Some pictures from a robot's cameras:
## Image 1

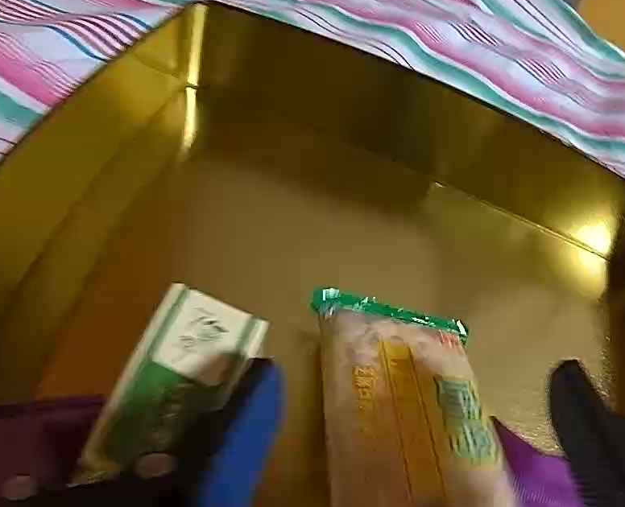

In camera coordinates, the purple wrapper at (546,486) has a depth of thirteen centimetres.
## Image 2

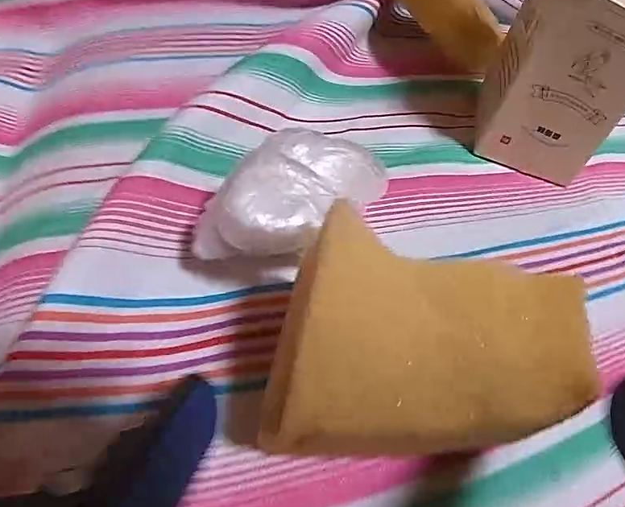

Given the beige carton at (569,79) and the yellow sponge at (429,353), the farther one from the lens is the beige carton.
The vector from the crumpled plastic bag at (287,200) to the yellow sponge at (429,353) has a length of six centimetres.
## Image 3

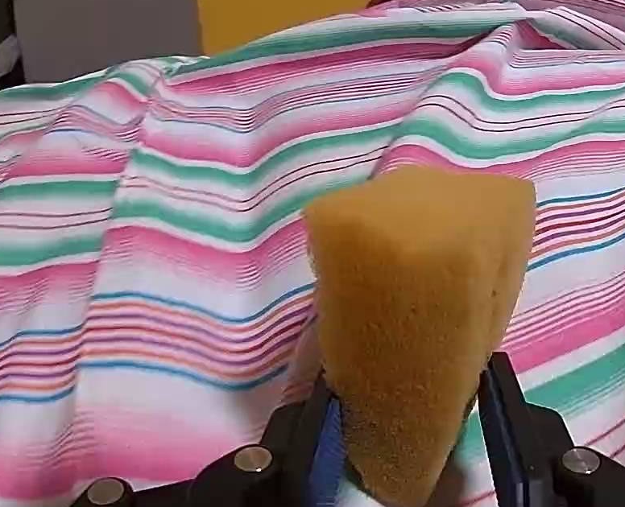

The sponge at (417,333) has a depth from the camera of nine centimetres.
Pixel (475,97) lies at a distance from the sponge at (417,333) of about twenty-one centimetres.
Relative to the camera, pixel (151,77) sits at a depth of thirty-five centimetres.
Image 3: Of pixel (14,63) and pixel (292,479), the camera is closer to pixel (292,479).
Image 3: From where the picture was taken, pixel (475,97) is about twenty-six centimetres away.
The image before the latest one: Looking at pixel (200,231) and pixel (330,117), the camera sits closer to pixel (200,231).
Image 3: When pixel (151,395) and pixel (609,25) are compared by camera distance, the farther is pixel (609,25).
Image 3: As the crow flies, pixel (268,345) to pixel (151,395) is four centimetres.
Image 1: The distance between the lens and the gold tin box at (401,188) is twenty-three centimetres.
